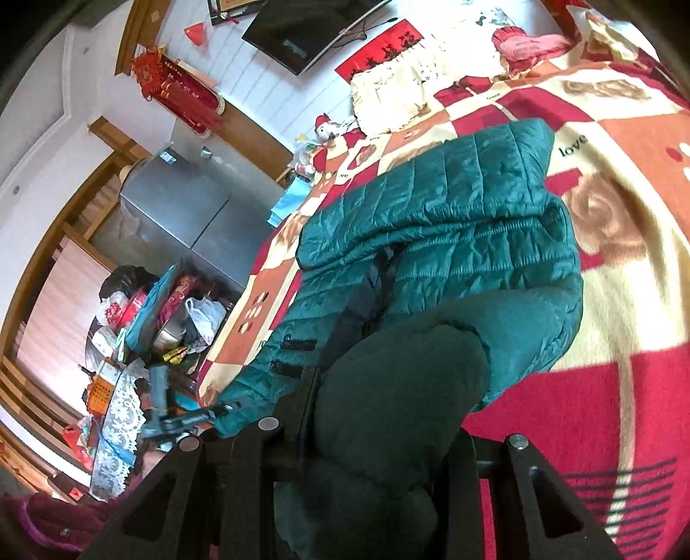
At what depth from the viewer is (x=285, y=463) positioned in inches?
2.55

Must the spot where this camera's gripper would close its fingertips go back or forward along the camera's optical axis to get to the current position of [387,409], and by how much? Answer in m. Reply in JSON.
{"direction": "back", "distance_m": 0.053}

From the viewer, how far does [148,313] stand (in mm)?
1287

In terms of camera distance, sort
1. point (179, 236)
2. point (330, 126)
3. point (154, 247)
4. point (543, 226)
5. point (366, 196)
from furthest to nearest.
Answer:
1. point (154, 247)
2. point (179, 236)
3. point (330, 126)
4. point (366, 196)
5. point (543, 226)

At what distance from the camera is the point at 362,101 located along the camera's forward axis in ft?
3.071

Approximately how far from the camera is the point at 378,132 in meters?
0.966

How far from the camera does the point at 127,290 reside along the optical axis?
1.429 m

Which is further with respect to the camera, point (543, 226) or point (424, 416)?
point (543, 226)

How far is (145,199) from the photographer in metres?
1.277

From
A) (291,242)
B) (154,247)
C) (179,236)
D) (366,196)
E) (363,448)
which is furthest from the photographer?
(154,247)

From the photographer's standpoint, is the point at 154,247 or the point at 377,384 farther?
the point at 154,247

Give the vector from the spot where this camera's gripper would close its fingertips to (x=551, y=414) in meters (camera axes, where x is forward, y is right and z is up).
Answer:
(0.000, 0.136, -0.037)

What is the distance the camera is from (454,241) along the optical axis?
0.271 m

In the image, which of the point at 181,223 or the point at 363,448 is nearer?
the point at 363,448

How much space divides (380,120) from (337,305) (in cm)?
99.9

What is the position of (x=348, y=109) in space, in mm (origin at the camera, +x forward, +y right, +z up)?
(1165, 2, 1074)

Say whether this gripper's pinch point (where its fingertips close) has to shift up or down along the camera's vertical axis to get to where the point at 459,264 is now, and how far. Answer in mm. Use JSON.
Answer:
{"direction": "up", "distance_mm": 77}

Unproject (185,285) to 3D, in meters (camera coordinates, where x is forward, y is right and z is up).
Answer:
(1.557, -1.096, 0.137)

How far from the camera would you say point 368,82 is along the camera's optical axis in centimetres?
88.8

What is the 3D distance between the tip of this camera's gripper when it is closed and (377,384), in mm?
44

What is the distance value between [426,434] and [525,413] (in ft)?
0.434

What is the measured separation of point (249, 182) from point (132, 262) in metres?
1.215

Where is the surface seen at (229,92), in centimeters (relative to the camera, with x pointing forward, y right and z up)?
(118.3, -77.5, 139.7)

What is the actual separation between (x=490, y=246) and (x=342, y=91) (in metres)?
1.389

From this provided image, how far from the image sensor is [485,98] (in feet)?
1.981

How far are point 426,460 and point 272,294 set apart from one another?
0.679m

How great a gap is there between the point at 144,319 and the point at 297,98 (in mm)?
1600
